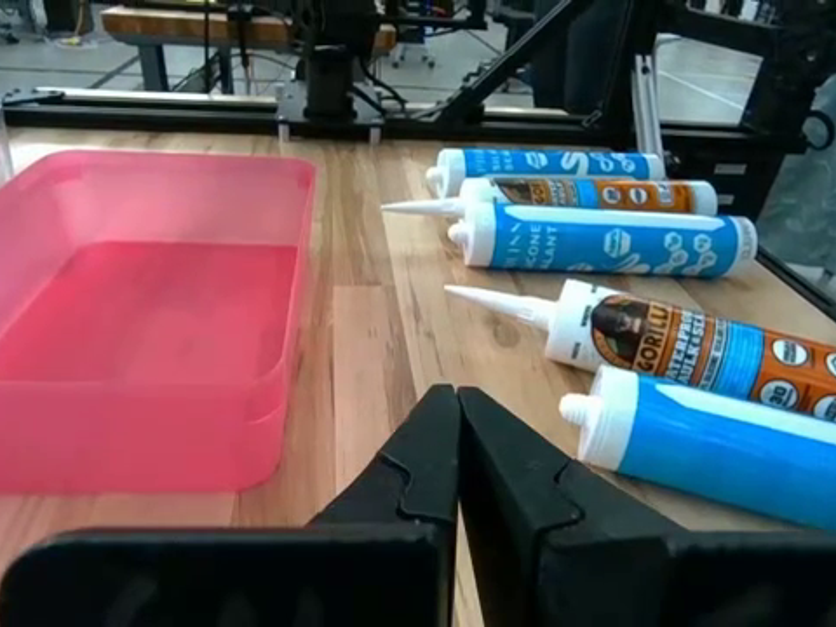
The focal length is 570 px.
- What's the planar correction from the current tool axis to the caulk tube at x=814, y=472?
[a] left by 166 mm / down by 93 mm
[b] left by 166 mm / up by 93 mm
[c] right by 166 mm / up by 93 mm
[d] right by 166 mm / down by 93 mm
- d
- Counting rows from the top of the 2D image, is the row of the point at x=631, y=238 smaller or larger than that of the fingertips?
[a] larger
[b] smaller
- b
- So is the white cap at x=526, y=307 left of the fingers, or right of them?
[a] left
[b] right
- b
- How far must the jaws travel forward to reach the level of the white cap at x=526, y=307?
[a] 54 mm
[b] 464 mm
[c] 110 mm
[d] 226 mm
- d
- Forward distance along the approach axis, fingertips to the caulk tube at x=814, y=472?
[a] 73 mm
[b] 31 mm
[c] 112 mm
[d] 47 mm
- c
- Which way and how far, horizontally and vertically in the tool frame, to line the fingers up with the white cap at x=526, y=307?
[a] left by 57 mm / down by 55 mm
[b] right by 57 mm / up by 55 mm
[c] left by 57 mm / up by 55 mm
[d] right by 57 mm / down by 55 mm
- d
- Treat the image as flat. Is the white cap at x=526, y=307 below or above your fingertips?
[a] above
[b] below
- a
